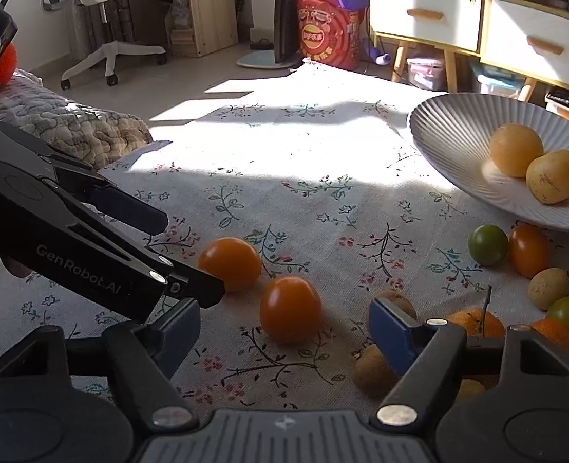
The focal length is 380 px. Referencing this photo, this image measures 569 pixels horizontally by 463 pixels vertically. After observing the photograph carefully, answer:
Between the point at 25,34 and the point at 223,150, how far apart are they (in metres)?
2.15

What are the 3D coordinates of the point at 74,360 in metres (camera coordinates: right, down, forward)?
(-0.047, 0.030, 0.074)

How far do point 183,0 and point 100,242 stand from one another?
1.79 meters

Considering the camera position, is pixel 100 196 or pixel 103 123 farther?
pixel 103 123

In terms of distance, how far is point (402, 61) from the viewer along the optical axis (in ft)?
3.82

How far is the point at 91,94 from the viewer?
144.6cm

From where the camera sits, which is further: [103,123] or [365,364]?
[103,123]

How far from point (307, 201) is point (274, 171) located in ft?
0.15

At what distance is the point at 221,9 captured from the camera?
1.65 m

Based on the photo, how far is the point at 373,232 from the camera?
24.7 cm

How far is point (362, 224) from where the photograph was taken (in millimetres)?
253

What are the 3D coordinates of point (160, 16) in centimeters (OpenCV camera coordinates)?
(-63.6, -109.7, 166.6)

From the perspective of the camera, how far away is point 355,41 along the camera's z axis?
1.30m

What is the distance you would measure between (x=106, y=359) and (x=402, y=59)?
4.325 feet

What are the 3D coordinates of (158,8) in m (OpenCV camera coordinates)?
(-0.649, -1.135, 1.644)

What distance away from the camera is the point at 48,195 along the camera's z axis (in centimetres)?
12.6

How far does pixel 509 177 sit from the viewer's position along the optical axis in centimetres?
28.4

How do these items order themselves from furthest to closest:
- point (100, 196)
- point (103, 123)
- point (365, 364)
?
point (103, 123) → point (100, 196) → point (365, 364)

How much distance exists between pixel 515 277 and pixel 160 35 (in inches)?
79.88

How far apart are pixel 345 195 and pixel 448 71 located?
1.07 meters

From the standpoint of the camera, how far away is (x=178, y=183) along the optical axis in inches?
11.50

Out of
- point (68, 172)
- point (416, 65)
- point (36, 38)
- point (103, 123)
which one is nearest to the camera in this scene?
point (68, 172)
